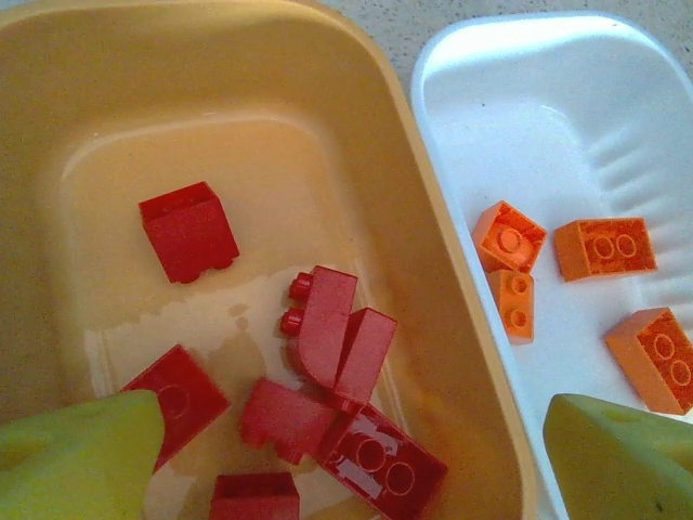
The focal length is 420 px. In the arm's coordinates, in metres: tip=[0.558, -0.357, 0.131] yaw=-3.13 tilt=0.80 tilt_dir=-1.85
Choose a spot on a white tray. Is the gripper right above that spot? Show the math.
White tray: pixel (466, 65)
Going straight down, the gripper lands at: (299, 400)
Gap right in the image ≈ 0.075 m
Gap up in the image ≈ 0.156 m
Image right, in the arm's axes = (cos(yaw), sin(yaw)) = (cos(-3.13), sin(-3.13)) = (-1.000, -0.012)
Image up, in the arm's axes = (-sin(yaw), cos(yaw)) = (0.012, -1.000)
Move = gap right * image right + gap up * image up = 0.075 * (-1.000, -0.012) + 0.156 * (0.012, -1.000) = (-0.073, -0.157) m
Goal = tip + move = (0.558, -0.357) + (-0.073, -0.157) = (0.485, -0.514) m
Distance to move = sqrt((-0.073)^2 + (-0.157)^2) = 0.173 m
Lined up (within 0.02 m)? 0.173 >= 0.02, so no
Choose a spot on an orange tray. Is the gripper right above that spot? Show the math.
Orange tray: pixel (444, 282)
Going straight down, the gripper lands at: (299, 400)
Gap right in the image ≈ 0.052 m
Gap up in the image ≈ 0.044 m
Image right, in the arm's axes = (cos(yaw), sin(yaw)) = (cos(-3.13), sin(-3.13)) = (-1.000, -0.012)
Image up, in the arm's axes = (-sin(yaw), cos(yaw)) = (0.012, -1.000)
Move = gap right * image right + gap up * image up = 0.052 * (-1.000, -0.012) + 0.044 * (0.012, -1.000) = (-0.051, -0.045) m
Goal = tip + move = (0.558, -0.357) + (-0.051, -0.045) = (0.507, -0.402) m
Distance to move = sqrt((-0.051)^2 + (-0.045)^2) = 0.068 m
Lined up (within 0.02 m)? 0.068 >= 0.02, so no
